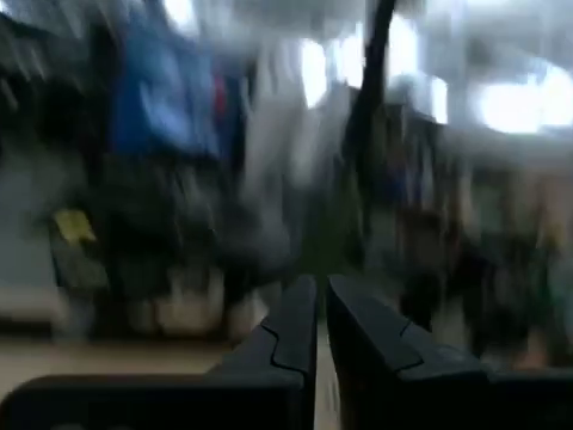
Input: So how far is the surface at <496, 161> from the surface at <572, 128>? Reply in plain English.
Output: Straight-line distance, the surface at <496, 161> to the surface at <572, 128>: 64 centimetres.
Input: How far off is the surface at <472, 115> from the surface at <198, 345>? Answer in a sentence.
Output: Measured in 3D, the distance from the surface at <198, 345> to the surface at <472, 115> is 323 centimetres.
Input: How far does the camera sit from the surface at <321, 410>? Answer in a sentence.
Output: In this image, the depth of the surface at <321, 410> is roughly 58 centimetres.
Input: If I'm looking through this camera, how far away is the surface at <472, 115>? Tell me briefly.
Output: The surface at <472, 115> sits 322 centimetres from the camera.
Input: Which has more distance from the camera: the surface at <572, 128> or the surface at <198, 345>? Answer in a sentence.
Output: Of the surface at <198, 345> and the surface at <572, 128>, the more remote from the camera is the surface at <572, 128>.
Input: Find the real distance, not the image one, between the surface at <321, 410> and the surface at <543, 127>. Answer in a sentence.
Output: From the surface at <321, 410> to the surface at <543, 127> it is 343 centimetres.
Input: Is the surface at <505, 44> at less than 430 centimetres from the camera? Return a boolean.
Output: true
